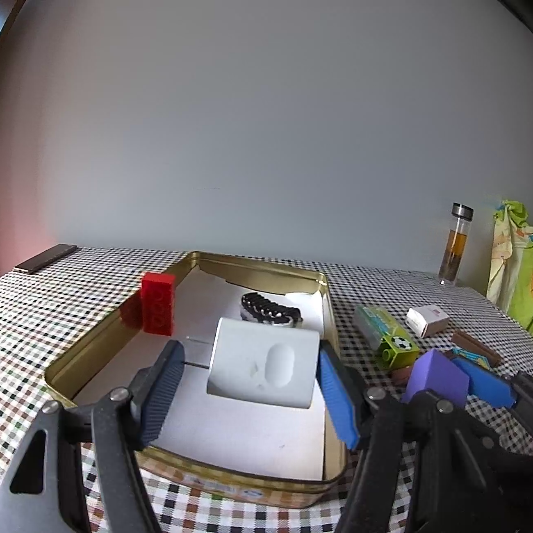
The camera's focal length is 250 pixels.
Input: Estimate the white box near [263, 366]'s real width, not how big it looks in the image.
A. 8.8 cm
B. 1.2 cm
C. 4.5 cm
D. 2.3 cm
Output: C.
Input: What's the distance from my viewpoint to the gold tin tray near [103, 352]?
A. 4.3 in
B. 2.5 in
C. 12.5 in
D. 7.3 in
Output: D.
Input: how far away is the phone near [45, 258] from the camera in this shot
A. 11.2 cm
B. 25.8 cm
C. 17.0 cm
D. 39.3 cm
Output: D.
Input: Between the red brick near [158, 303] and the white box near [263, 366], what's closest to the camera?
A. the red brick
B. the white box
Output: B.
